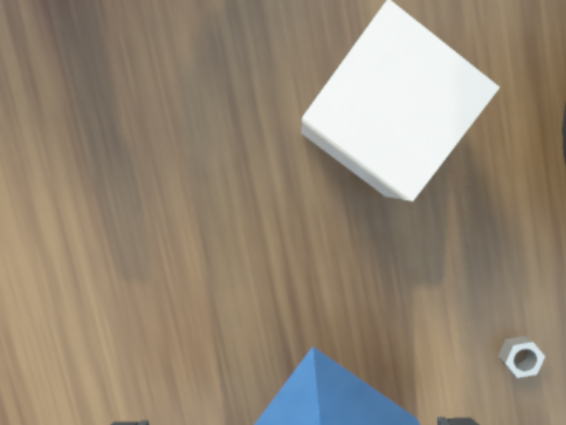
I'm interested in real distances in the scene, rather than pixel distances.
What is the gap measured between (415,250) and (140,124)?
8.4 cm

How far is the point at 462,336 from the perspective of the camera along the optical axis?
12.3cm

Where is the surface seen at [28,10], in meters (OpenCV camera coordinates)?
(-0.068, -0.054, 0.121)

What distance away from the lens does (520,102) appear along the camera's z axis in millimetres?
118

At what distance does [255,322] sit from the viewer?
0.409ft

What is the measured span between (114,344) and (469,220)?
0.355 ft

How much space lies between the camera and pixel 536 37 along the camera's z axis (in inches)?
4.59

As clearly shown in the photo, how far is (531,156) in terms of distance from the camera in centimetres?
11.9

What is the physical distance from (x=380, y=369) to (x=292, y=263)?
0.041 meters

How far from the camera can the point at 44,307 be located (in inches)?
4.98

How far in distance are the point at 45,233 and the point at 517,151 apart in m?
0.134

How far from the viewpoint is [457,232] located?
0.397 feet

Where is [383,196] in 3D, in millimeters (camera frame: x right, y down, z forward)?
(28, -4, 121)

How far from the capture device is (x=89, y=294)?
126 millimetres
